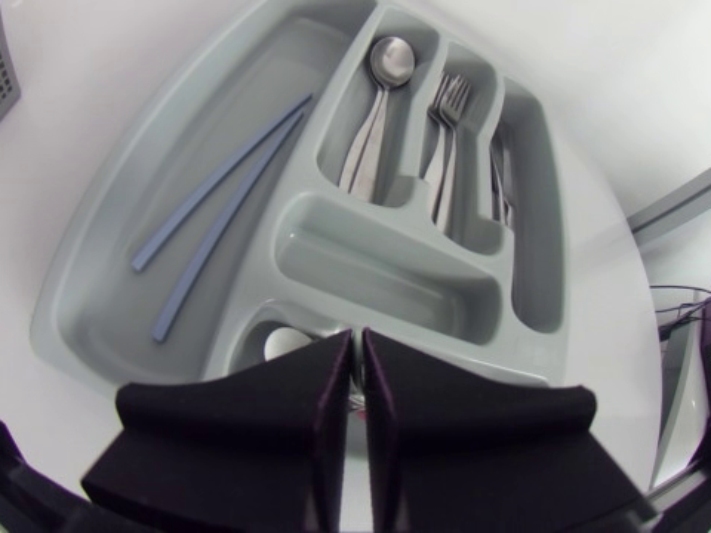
Which is farther out, the organizer located at (x=101, y=253) or pixel (x=374, y=151)?
pixel (x=374, y=151)
Which is farther out, pixel (x=302, y=12) or pixel (x=640, y=327)?
pixel (x=640, y=327)
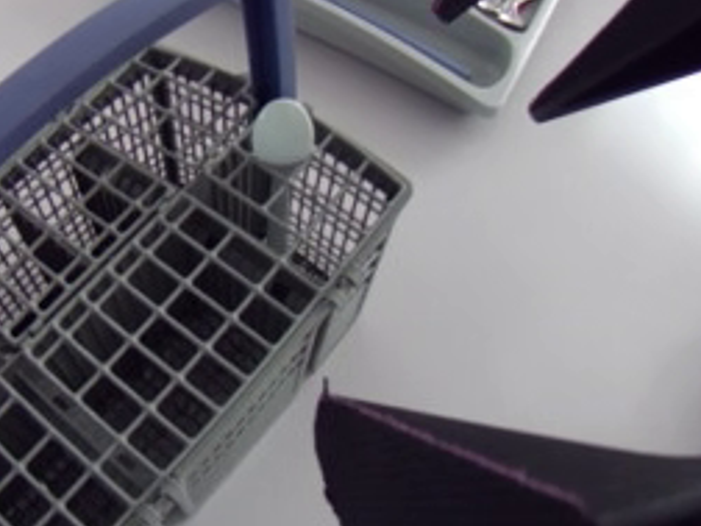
Which is farther out, pixel (x=591, y=404) or the utensil located at (x=282, y=129)?
pixel (x=591, y=404)
Which is farther out, pixel (x=632, y=176) or the basket located at (x=123, y=321)?
pixel (x=632, y=176)
